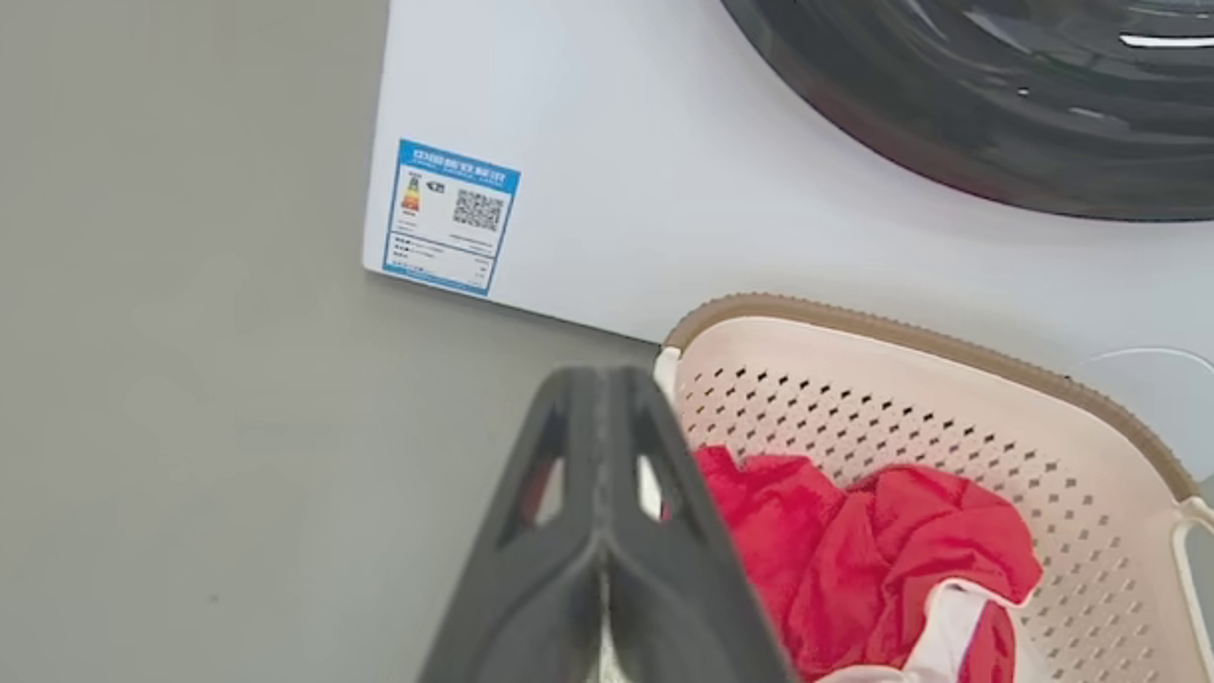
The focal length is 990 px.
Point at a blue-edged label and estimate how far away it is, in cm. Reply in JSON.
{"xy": [454, 188], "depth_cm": 62.4}
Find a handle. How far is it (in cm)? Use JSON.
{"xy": [1199, 512], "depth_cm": 52.4}
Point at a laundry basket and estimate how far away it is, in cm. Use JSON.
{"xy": [818, 383], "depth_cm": 60.4}
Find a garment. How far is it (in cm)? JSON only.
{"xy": [888, 562], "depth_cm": 56.4}
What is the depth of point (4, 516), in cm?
54.6
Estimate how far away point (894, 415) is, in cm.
61.3
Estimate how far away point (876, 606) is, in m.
0.543
